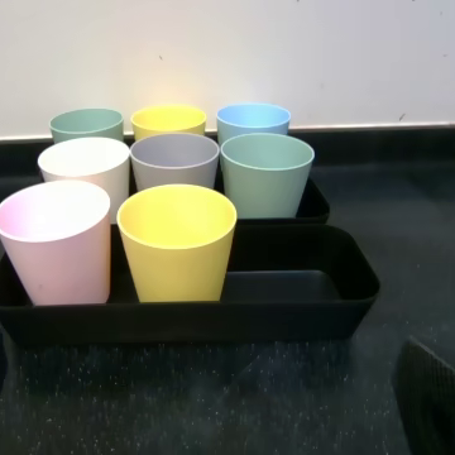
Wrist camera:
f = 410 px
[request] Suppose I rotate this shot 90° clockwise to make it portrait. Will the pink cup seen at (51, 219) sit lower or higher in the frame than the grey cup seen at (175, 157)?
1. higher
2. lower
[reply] 1
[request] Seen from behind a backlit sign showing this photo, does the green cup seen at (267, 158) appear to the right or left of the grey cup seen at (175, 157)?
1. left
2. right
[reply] 1
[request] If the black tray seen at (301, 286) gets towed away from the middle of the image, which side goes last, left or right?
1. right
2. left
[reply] 2
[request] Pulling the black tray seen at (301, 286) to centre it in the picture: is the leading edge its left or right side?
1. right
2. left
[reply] 2
